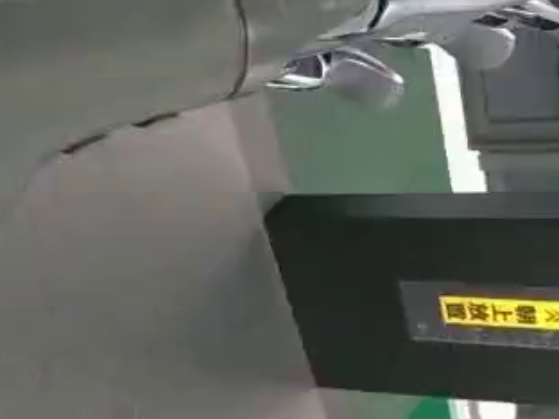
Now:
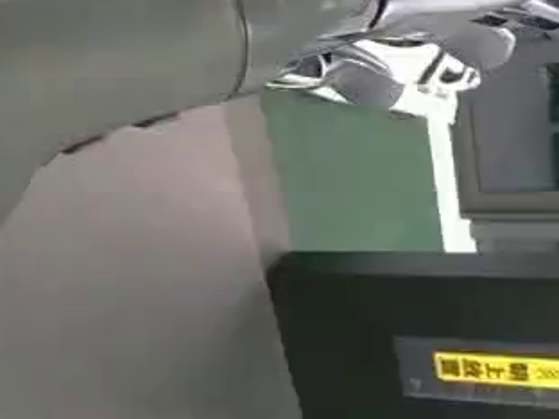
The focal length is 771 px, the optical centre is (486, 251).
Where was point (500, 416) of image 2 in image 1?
[509, 359]
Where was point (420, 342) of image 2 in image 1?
[425, 286]
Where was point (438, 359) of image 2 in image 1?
[443, 302]
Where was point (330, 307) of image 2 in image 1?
[332, 252]
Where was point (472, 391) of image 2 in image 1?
[479, 334]
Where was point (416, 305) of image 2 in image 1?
[419, 248]
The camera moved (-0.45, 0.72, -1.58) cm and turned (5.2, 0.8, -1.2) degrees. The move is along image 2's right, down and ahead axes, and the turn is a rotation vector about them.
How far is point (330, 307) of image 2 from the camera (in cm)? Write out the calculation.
Same point in image 1: (332, 252)
Lens distortion: small
Without the rotation = (332, 252) rotated by (-5.2, -0.8, 1.2) degrees = (319, 319)
Shift in y = 319 − 307 = 12 px
Pixels from centre = 319 − 251 = 68 px
Depth = (focal length × move down − pixels from centre × move ahead) ÷ shift = (771 × 0.72 − 68 × (-1.58)) ÷ 12 = (555.12 − (-107.44)) ÷ 12 = 662.56 ÷ 12 = 55.2 cm
